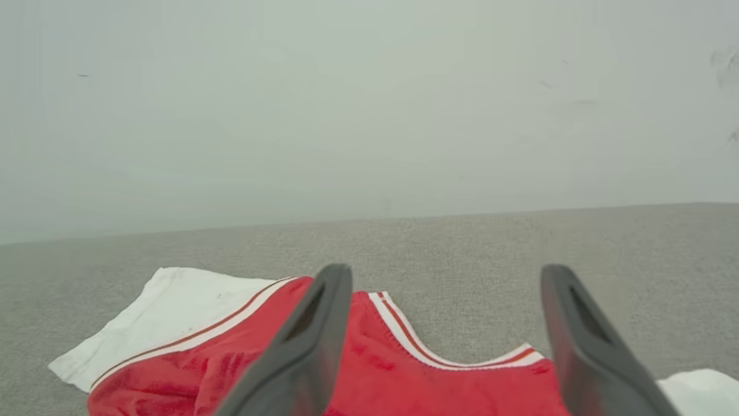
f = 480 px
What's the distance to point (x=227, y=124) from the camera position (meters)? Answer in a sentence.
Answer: Its depth is about 0.681 meters.
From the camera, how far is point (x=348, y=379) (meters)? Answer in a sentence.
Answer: Its depth is about 0.265 meters.
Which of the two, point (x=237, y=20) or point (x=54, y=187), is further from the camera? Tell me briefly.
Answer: Farther: point (x=54, y=187)
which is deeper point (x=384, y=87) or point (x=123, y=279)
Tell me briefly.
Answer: point (x=384, y=87)
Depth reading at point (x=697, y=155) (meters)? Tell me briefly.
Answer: Depth: 0.572 meters.
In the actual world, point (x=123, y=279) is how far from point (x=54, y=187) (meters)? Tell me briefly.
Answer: Approximately 0.406 meters.
